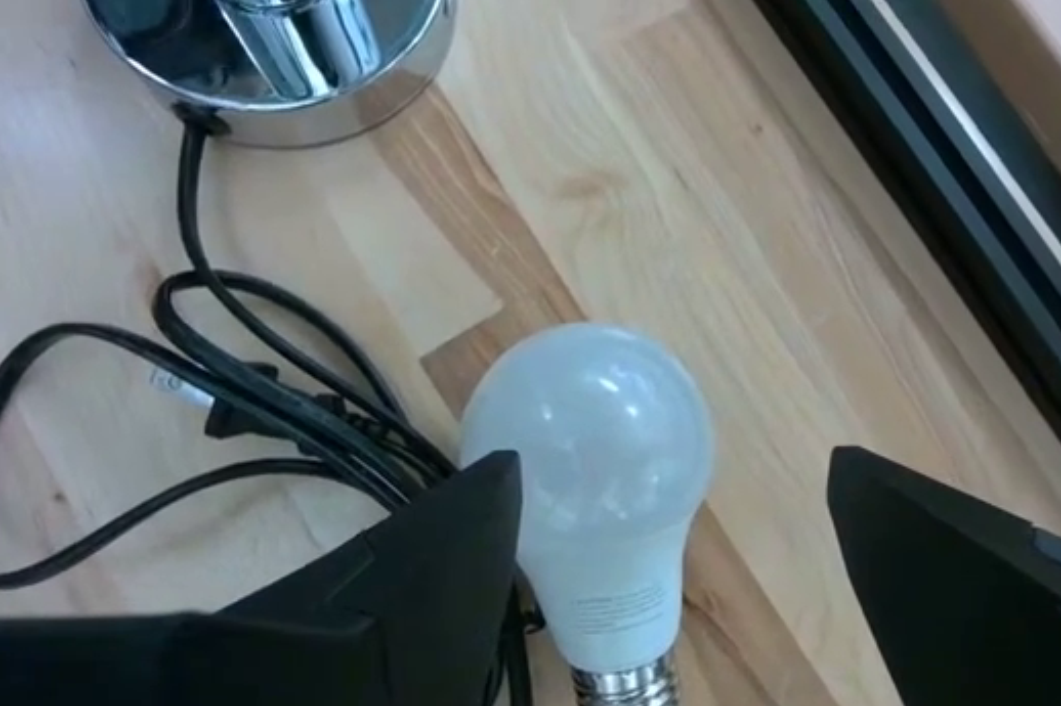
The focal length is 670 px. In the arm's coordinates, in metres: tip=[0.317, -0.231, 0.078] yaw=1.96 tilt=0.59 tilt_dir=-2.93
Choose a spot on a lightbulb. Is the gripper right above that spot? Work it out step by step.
Lightbulb: pixel (592, 465)
Spot straight below the gripper: (664, 480)
Error right in the picture: about -0.015 m
Error up in the picture: about 0.003 m
Picture right, in the arm's axes = (cos(yaw), sin(yaw)) = (cos(1.96), sin(1.96)) = (-0.379, 0.925)
Picture up, in the arm's axes = (-sin(yaw), cos(yaw)) = (-0.925, -0.379)
Move = error right * picture right + error up * picture up = -0.015 * (-0.379, 0.925) + 0.003 * (-0.925, -0.379) = (0.003, -0.015) m
Target = tip + move = (0.317, -0.231) + (0.003, -0.015) = (0.320, -0.246) m
Distance to move = sqrt(0.003^2 + (-0.015)^2) = 0.015 m
Lined up (within 0.02 m)? 0.015 < 0.02, so yes
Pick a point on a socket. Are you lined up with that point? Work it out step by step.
Socket: pixel (283, 56)
Spot straight below the gripper: (664, 480)
Error right in the picture: about -0.096 m
Error up in the picture: about 0.111 m
Picture right, in the arm's axes = (cos(yaw), sin(yaw)) = (cos(1.96), sin(1.96)) = (-0.379, 0.925)
Picture up, in the arm's axes = (-sin(yaw), cos(yaw)) = (-0.925, -0.379)
Move = error right * picture right + error up * picture up = -0.096 * (-0.379, 0.925) + 0.111 * (-0.925, -0.379) = (-0.066, -0.131) m
Target = tip + move = (0.317, -0.231) + (-0.066, -0.131) = (0.251, -0.362) m
Distance to move = sqrt((-0.066)^2 + (-0.131)^2) = 0.147 m
Lined up (within 0.02 m)? 0.147 >= 0.02, so no
